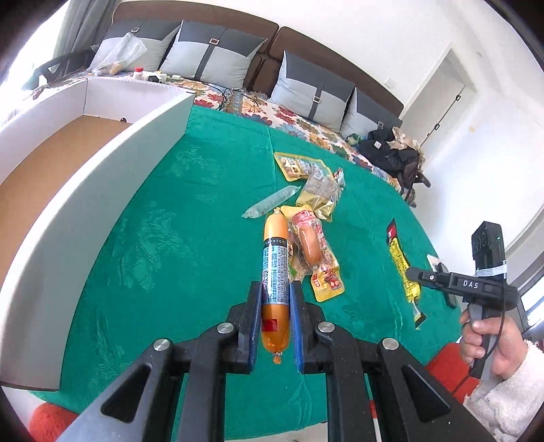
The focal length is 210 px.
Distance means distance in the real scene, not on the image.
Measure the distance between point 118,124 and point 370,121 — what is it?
63.49 inches

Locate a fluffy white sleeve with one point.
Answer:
(510, 401)

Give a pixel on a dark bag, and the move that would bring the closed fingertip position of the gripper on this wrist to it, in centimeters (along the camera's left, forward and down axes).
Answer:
(390, 153), offset (-85.6, 116.4, -63.1)

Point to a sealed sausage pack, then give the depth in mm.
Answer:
(314,251), 288 mm

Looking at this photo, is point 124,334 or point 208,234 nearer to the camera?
point 124,334

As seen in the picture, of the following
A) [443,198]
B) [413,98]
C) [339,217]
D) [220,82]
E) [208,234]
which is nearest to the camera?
[208,234]

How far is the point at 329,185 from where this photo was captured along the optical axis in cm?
40.0

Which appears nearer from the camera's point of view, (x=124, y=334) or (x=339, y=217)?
(x=124, y=334)

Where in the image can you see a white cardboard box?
(85, 190)

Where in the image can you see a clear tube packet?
(272, 202)

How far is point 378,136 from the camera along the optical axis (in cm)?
132.7

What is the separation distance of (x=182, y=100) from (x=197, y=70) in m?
1.011

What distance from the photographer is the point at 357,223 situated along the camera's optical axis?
0.461m

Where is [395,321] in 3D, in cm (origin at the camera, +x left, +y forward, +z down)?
(-22.1, 31.3, 16.1)

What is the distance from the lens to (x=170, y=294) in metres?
0.195

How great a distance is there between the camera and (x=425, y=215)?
1956 millimetres

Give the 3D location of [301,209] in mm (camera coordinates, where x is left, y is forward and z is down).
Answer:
(-43, 338, -40)

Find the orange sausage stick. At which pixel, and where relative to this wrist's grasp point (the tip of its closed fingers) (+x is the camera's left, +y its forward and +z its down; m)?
[275,272], offset (-0.001, -0.014, -0.013)

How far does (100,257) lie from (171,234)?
0.320 ft

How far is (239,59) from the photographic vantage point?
0.930 m

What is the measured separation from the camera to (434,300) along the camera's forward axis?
42.8 cm

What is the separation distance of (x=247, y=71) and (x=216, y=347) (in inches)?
59.29

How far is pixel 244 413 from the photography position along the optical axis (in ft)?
0.480
